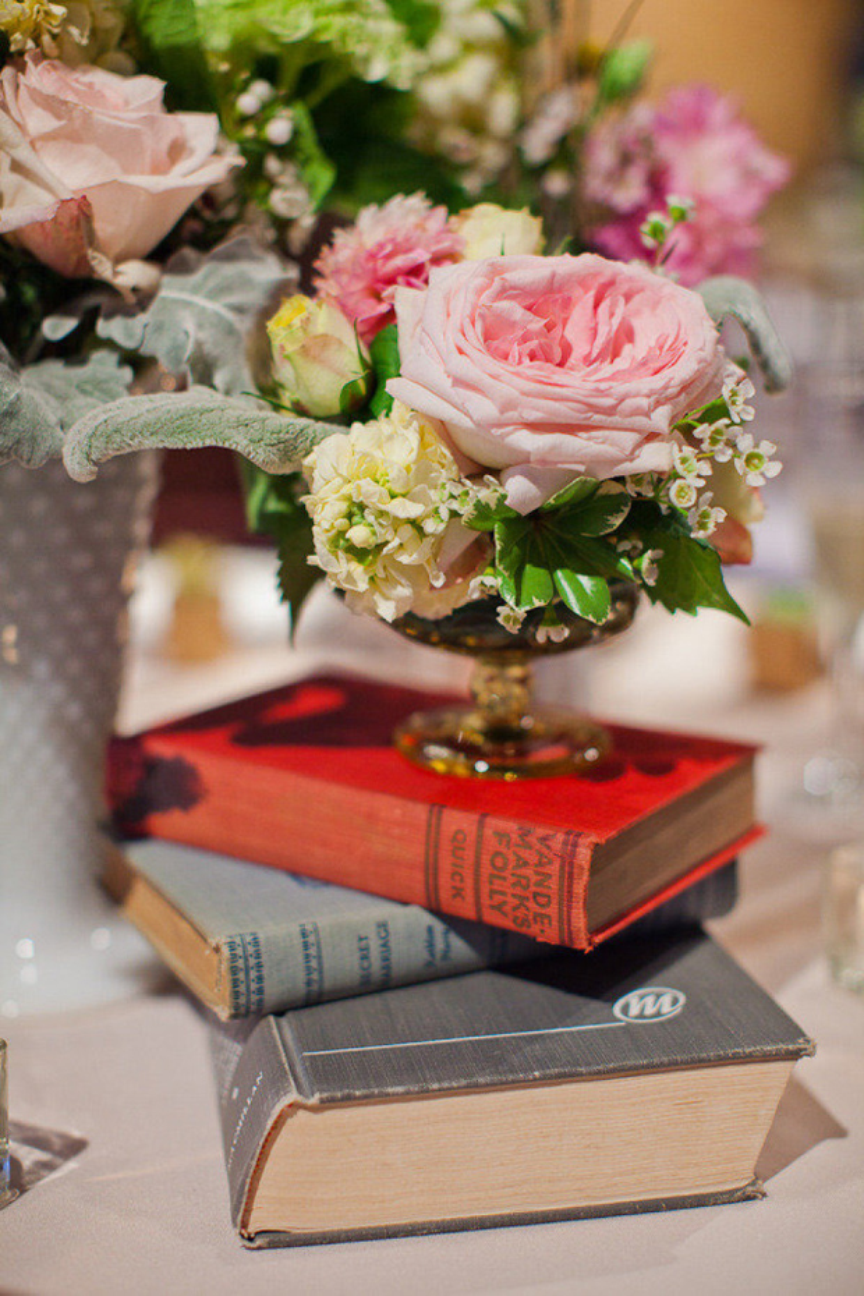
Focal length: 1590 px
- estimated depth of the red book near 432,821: 22 inches
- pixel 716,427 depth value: 21 inches
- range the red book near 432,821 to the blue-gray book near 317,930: 2 inches
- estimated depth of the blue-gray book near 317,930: 22 inches
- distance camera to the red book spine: 23 inches
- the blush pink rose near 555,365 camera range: 20 inches
